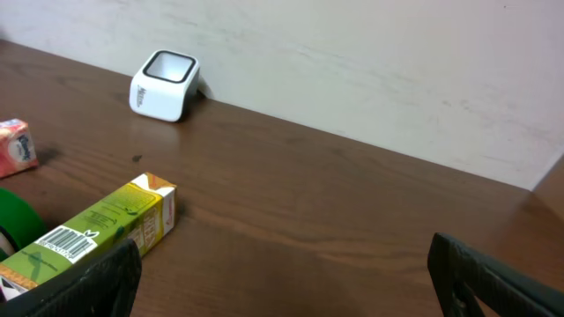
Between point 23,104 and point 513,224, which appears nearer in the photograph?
point 23,104

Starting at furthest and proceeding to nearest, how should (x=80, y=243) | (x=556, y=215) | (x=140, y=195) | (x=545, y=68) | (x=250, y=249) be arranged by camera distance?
(x=556, y=215), (x=545, y=68), (x=250, y=249), (x=140, y=195), (x=80, y=243)

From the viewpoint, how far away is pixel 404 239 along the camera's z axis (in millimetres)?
383

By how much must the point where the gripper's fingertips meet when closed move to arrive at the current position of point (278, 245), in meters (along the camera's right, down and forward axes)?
(0.000, 0.063, 0.223)

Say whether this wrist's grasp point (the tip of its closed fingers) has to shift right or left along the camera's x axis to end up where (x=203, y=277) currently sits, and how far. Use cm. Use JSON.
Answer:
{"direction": "left", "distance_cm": 7.0}

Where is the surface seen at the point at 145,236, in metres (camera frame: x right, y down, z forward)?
(-0.118, 0.070, 0.252)

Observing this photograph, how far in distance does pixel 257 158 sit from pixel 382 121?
301 millimetres

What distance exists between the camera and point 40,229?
8.61 inches

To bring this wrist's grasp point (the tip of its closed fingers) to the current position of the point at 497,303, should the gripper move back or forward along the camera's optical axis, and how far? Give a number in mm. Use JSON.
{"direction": "back", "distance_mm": 28}

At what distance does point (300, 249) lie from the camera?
1.054 feet

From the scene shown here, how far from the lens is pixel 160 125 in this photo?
0.474m

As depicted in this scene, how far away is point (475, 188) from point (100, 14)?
2.718 feet

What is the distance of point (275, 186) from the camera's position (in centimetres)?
41.1

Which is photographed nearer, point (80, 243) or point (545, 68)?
point (80, 243)

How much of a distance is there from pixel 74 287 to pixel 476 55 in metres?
0.659

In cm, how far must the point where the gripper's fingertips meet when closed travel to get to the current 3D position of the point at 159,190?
20.3

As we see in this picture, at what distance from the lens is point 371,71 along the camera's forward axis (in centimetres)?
56.1

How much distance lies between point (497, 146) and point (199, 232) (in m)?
0.637

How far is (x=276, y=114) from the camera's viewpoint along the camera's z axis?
62.2cm

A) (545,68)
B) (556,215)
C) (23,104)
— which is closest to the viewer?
(23,104)

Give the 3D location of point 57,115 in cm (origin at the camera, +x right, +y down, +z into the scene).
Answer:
(-32.9, -6.1, 42.1)

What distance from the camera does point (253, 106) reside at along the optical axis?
2.034 feet

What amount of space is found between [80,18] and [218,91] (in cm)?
30.5

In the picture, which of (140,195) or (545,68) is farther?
(545,68)

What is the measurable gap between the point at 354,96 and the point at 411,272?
36.3 cm

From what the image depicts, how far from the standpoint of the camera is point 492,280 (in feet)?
0.224

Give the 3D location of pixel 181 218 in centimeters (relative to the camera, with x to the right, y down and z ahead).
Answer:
(-10.8, 6.8, 31.5)
